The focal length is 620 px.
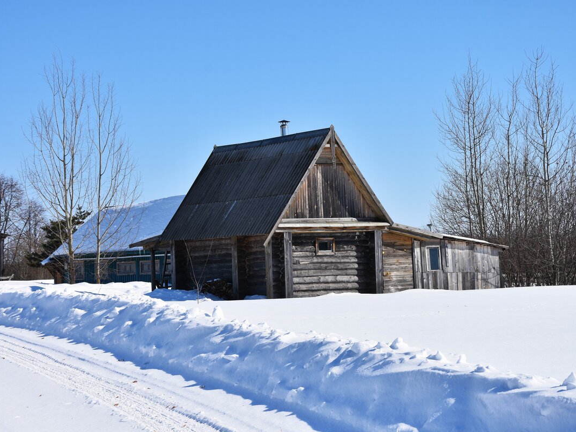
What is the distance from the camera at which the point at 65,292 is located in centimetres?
1770

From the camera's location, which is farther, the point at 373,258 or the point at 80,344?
the point at 373,258

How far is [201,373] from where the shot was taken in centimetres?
937

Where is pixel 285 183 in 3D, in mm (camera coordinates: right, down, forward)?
(-80, -1197, 23266)

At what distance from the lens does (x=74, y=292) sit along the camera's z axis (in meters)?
18.2

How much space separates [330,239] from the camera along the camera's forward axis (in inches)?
907

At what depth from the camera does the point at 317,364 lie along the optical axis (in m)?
7.95

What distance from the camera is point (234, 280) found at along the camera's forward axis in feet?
75.0

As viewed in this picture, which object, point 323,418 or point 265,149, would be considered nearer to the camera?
point 323,418

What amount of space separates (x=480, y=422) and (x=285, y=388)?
9.07ft

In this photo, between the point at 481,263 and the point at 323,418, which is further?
the point at 481,263

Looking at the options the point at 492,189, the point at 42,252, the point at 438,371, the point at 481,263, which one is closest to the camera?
the point at 438,371

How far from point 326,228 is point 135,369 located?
12877mm

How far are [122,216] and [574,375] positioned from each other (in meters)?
40.9

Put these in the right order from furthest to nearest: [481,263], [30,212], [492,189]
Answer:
[30,212]
[492,189]
[481,263]

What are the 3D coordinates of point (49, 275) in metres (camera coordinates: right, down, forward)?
(-23.10, 5.74, 60.56)

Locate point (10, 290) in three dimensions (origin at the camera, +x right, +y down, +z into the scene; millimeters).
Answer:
(-8803, 2372, 19801)

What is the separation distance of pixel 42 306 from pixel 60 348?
16.5ft

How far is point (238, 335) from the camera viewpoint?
32.8ft

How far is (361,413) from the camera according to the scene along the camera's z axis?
6.75 m

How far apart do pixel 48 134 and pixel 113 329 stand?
19.0 m

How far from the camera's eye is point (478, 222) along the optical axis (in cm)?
4067

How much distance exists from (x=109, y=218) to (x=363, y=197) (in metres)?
25.2
